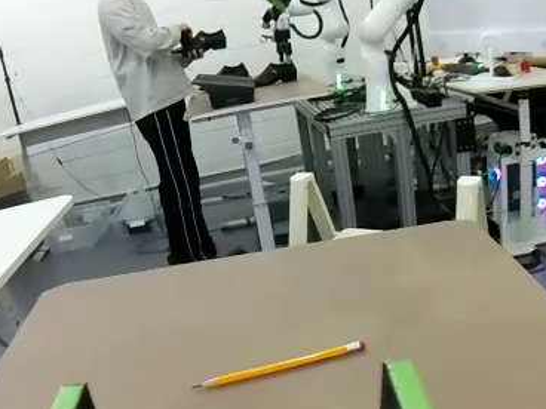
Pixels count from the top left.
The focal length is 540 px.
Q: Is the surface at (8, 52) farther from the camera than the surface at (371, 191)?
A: Yes
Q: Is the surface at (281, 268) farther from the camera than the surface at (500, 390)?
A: Yes
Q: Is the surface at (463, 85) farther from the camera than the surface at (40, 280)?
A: No
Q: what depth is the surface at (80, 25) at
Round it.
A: 12 feet
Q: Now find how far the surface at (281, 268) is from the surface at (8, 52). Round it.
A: 12 feet
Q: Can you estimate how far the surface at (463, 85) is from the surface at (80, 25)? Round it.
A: 9 feet
